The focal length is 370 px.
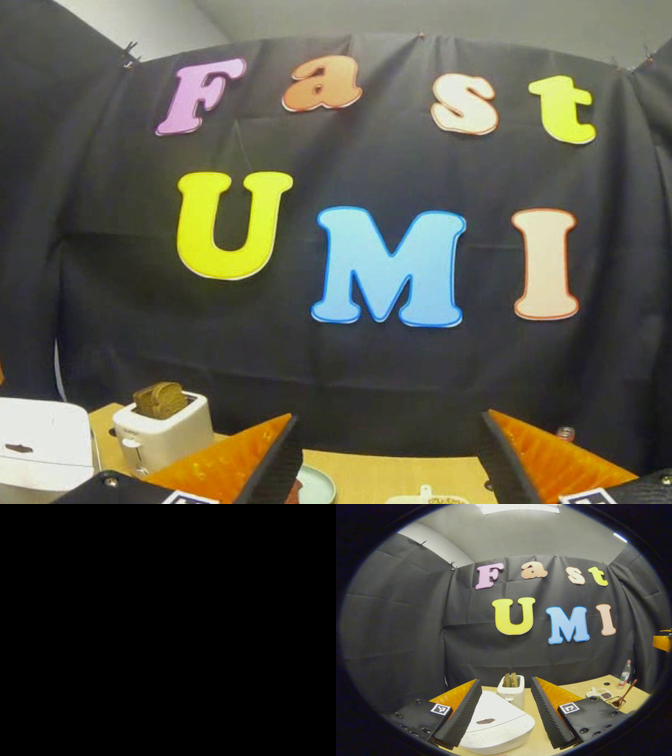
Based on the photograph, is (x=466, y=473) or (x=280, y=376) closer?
(x=466, y=473)

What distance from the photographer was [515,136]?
2.676 feet

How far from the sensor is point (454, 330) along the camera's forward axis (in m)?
0.752

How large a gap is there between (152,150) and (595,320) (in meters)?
1.352

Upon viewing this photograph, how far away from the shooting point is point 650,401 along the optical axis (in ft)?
1.700

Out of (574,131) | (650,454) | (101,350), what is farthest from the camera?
(101,350)

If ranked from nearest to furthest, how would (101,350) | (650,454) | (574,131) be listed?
(650,454), (574,131), (101,350)

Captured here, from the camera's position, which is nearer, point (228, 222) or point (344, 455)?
point (344, 455)

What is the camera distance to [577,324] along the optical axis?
2.256ft

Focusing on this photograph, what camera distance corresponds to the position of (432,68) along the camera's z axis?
0.905m

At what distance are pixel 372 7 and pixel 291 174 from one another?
1.913 meters

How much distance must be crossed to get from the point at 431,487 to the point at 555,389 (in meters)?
0.398

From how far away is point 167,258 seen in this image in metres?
0.917

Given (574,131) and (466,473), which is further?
(574,131)

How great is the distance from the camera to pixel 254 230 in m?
0.882

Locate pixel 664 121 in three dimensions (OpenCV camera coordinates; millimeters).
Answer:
(918, -459, 634)

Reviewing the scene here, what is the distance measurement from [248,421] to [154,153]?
0.914m

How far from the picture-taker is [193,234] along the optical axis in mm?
909

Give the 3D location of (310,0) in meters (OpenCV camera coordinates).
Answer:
(-0.263, -1.951, 1.881)

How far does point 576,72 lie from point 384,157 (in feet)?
2.473

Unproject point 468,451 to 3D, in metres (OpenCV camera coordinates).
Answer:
(0.296, 0.538, 0.681)

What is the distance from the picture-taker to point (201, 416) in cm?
59.1

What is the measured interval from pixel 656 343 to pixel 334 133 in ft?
3.325
